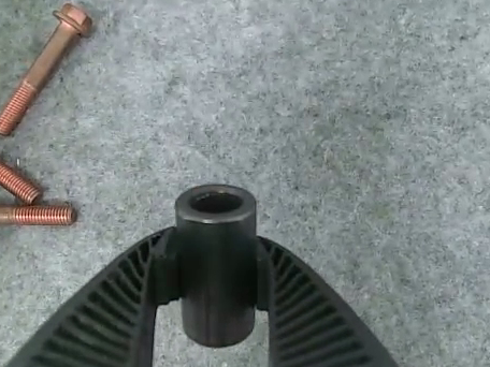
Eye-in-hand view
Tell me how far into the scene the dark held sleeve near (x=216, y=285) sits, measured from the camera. Around 4.7 in.
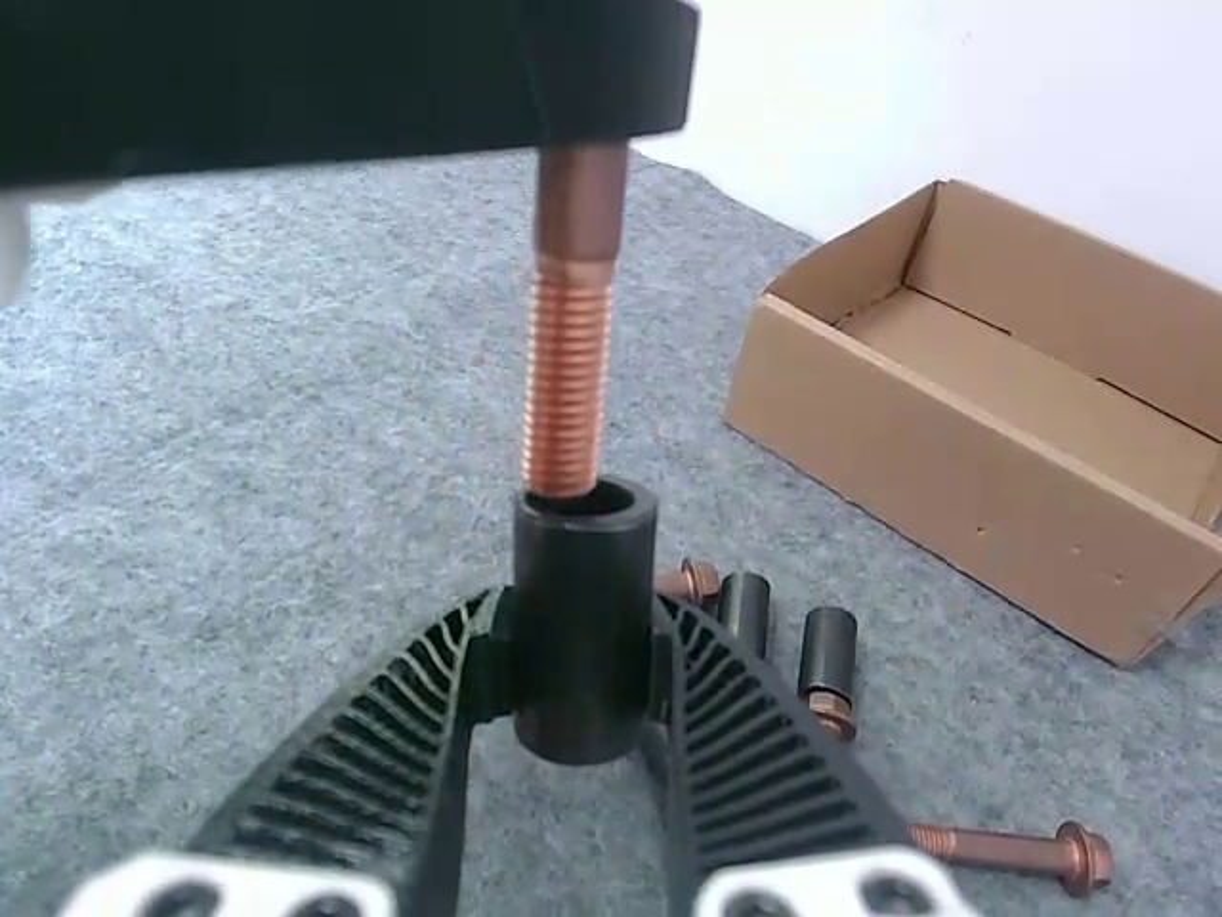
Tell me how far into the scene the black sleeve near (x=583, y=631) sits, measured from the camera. Around 4.7 in.
